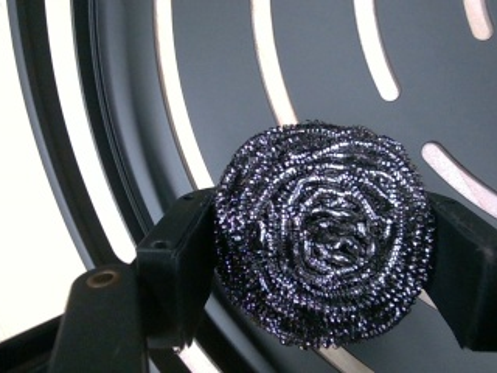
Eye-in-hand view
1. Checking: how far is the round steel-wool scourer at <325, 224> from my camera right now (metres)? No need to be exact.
Approximately 0.08 m
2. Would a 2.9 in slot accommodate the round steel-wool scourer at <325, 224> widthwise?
Yes
